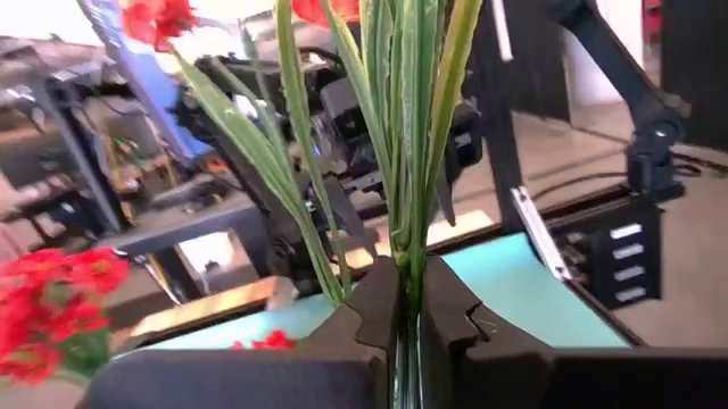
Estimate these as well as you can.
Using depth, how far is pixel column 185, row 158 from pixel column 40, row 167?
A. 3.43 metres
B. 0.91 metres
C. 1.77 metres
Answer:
A
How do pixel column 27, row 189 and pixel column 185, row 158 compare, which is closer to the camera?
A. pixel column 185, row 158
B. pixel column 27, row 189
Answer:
A
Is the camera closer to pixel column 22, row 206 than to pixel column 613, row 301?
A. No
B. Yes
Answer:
A
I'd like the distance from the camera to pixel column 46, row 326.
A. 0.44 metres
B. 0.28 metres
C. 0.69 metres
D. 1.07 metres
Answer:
B
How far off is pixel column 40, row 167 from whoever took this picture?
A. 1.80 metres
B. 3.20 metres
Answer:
B
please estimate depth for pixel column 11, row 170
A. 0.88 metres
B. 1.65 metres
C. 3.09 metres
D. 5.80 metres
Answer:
C
